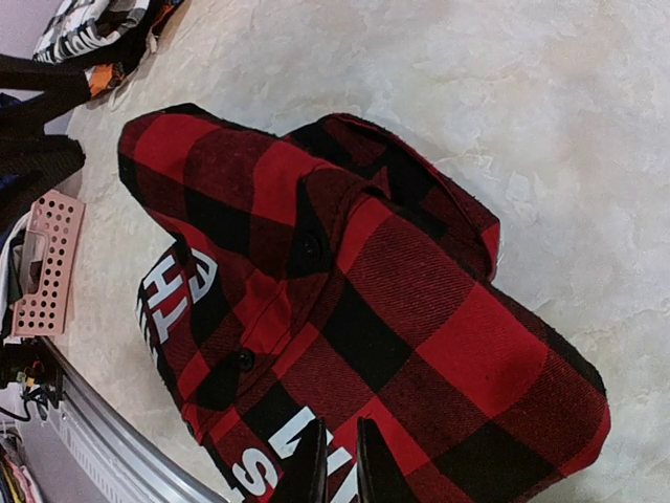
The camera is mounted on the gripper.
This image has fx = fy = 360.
Point (249, 300) is how far from the camera?
Answer:
18.9 cm
Where along the depth axis is point (166, 482), counting from the camera?
Answer:
26.2 cm
What distance separates point (557, 328) from the camera?
Answer:
16.1 cm
Estimate the camera's range to point (223, 485).
Answer:
23.5 cm
Please report the distance between the lens and point (89, 118).
Answer:
47.9 cm
Compute the depth of point (306, 440) in camera coordinates.
Answer:
7.9 cm
